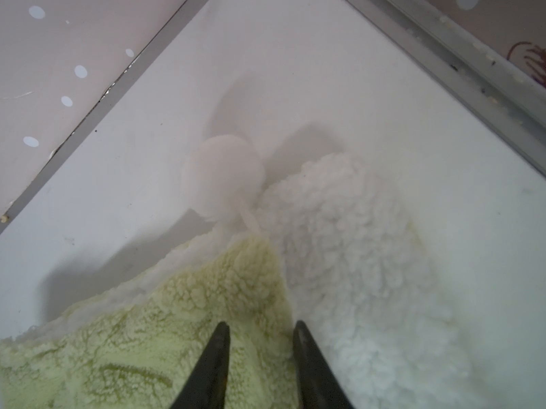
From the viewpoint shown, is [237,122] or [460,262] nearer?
[460,262]

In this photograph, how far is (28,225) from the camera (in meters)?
0.191

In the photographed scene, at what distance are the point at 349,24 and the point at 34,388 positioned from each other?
0.902 ft

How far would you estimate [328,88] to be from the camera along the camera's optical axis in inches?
5.71

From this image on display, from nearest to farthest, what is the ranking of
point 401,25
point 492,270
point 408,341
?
point 408,341
point 492,270
point 401,25

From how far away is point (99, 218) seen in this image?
0.175m

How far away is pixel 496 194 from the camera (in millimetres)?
122

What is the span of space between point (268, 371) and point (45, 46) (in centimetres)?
26.4

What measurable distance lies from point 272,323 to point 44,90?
0.850 feet

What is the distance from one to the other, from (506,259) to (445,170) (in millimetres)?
47

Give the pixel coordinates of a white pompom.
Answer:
(226, 173)

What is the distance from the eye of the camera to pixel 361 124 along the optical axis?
0.139 metres

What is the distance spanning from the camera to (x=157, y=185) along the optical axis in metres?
0.166

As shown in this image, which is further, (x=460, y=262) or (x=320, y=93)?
(x=320, y=93)

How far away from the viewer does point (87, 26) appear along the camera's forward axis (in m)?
0.176

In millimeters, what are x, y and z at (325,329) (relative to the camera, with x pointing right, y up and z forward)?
(22, -49, 99)

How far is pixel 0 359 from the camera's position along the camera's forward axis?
0.126 meters

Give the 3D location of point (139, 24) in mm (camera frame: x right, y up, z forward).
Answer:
(-119, 150, 195)
